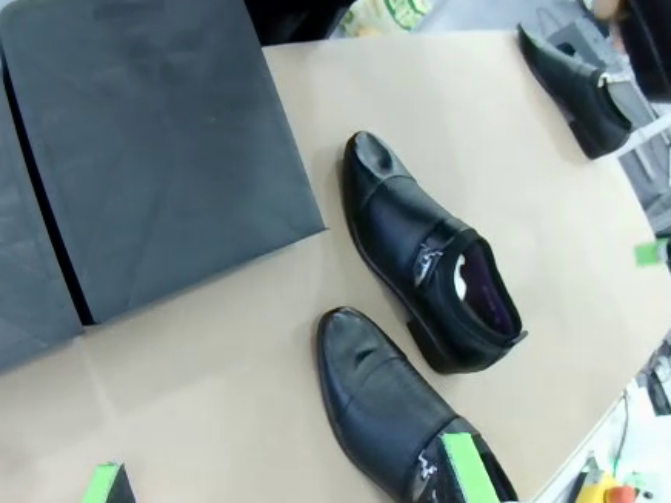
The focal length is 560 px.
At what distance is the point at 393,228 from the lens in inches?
21.47

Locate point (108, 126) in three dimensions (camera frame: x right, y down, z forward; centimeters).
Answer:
(-16.1, -9.3, 37.5)

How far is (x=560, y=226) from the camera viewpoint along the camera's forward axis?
776 millimetres

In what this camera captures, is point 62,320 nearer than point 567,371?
Yes

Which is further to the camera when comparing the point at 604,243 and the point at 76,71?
the point at 604,243

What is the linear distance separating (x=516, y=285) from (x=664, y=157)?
302.1cm

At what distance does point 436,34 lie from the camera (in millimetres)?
788

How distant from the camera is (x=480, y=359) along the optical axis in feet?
1.69

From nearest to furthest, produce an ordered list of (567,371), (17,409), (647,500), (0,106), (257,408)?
(0,106) < (17,409) < (257,408) < (567,371) < (647,500)

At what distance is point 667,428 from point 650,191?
2.31 metres

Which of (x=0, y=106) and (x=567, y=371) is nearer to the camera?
(x=0, y=106)

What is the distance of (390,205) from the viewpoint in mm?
553

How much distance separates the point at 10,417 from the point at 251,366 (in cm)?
20.6

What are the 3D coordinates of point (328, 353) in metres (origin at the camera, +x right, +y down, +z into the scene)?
(-0.005, 0.089, 0.486)

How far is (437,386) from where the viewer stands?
0.56 m

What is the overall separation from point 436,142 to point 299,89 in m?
0.19

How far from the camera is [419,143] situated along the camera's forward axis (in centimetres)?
67.4

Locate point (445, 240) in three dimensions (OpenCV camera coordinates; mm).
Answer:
(103, -11, 518)

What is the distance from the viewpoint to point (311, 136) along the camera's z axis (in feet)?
1.94

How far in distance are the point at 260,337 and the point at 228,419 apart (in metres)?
0.08

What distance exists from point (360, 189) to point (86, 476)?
14.70 inches

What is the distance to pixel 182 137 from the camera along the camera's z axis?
410 millimetres

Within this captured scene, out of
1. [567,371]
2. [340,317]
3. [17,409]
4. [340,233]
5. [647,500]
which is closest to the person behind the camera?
[17,409]
